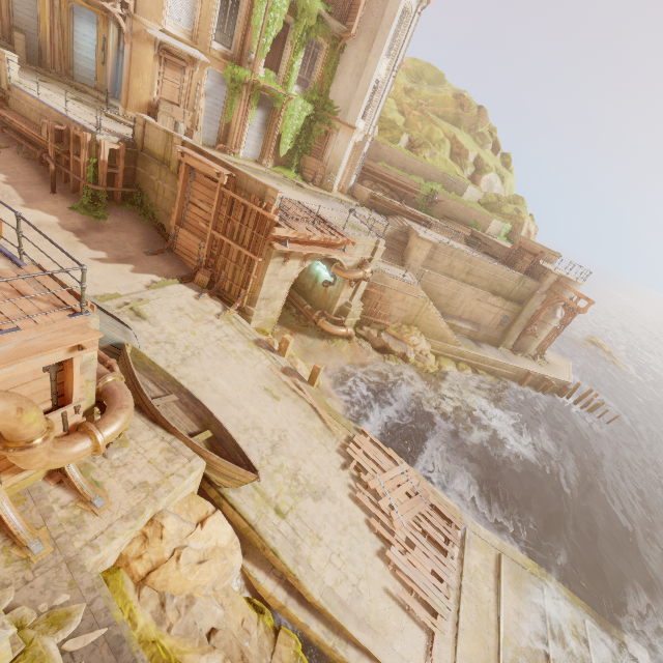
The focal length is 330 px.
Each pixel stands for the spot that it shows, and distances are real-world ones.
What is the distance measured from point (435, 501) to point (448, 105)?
39.7 meters

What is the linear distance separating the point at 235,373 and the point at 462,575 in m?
10.5

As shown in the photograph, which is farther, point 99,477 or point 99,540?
point 99,477

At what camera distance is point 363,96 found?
71.8 feet

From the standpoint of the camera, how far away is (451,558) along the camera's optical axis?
38.1 feet

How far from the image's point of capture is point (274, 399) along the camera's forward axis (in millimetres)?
12578

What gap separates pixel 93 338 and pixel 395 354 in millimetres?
18472

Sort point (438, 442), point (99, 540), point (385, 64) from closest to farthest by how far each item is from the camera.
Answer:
point (99, 540) → point (438, 442) → point (385, 64)

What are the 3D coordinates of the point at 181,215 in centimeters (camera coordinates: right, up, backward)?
(-685, 529, -1517)

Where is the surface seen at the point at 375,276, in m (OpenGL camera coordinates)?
(2.70, 3.40, -20.33)

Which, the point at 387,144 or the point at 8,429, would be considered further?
the point at 387,144

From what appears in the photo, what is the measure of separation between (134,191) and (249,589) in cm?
1667

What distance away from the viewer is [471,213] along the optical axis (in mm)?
28672

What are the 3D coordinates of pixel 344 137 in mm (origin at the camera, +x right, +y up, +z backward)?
(898, 13467, -22984)

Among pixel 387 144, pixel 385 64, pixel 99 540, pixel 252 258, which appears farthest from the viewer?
pixel 387 144

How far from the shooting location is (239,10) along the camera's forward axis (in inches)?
707

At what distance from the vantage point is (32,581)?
5379mm

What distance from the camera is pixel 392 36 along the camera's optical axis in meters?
20.9

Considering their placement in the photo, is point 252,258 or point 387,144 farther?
point 387,144

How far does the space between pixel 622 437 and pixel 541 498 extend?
17.5 metres

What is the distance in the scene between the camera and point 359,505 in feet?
37.0

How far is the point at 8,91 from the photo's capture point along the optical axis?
15102 mm

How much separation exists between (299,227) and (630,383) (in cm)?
5168
